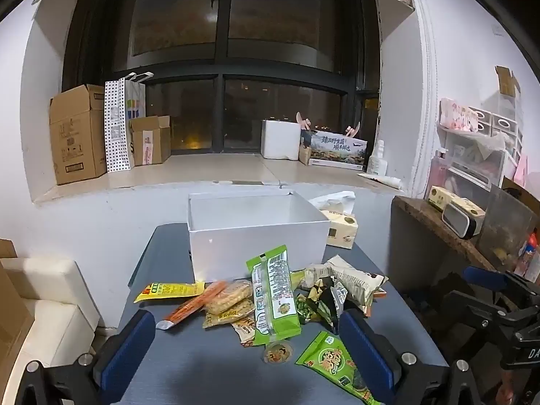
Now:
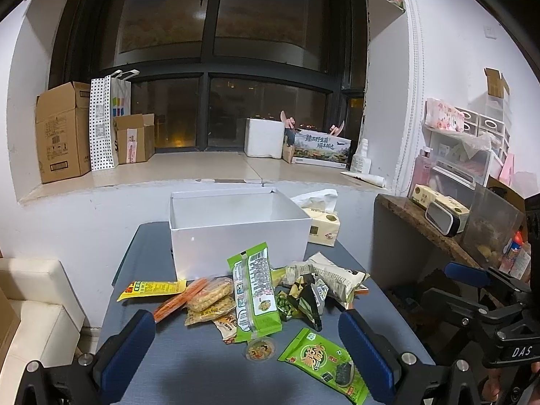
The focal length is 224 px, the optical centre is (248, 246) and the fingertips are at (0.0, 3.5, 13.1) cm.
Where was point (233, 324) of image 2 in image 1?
[252, 327]
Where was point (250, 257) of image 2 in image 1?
[270, 259]
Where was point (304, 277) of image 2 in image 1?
[324, 280]
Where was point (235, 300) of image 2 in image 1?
[254, 303]
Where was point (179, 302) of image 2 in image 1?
[197, 304]
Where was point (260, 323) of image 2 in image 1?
[279, 327]
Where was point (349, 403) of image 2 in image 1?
out of view
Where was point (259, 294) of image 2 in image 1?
[279, 297]
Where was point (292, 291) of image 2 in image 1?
[311, 294]
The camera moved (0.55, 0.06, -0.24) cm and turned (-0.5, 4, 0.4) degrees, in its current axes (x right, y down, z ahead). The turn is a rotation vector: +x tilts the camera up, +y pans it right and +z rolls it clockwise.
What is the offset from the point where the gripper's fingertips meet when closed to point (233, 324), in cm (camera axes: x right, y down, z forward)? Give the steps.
Same point in image 1: (252, 327)
Lens distortion: small
With the camera's turn undone = (252, 327) rotated by (0.5, -4, -0.4) degrees = (237, 325)
Shift in x = 237 - 233 = 4 px, too small to triangulate
Depth: about 33.6 cm
Right of the camera: about -2.3 cm
Down from the camera: about 12.3 cm
Offset = (right, down, depth) - fingertips = (-2.3, 12.3, 33.6) - (0.0, 3.5, 13.1) = (-2.3, 8.8, 20.5) cm
Is that point where the fingertips would close? no
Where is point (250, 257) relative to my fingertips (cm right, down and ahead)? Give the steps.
Same point in image 1: (270, 259)
Lens distortion: small
With the camera's turn undone = (270, 259) rotated by (0.5, -4, -0.4) degrees = (254, 257)
Shift in x = 254 - 250 = 4 px, too small to triangulate
Depth: about 36.7 cm
Right of the camera = (x - centre x) * depth / focal length = (250 - 248) * 36.7 / 224 = 0.3 cm
Down from the camera = (y - centre y) * depth / focal length = (257 - 246) * 36.7 / 224 = 1.8 cm
Offset = (right, down, depth) - fingertips = (0.3, 1.8, 36.7) - (0.0, 3.5, 13.1) = (0.3, -1.7, 23.6) cm
Is that point where the fingertips would close? no
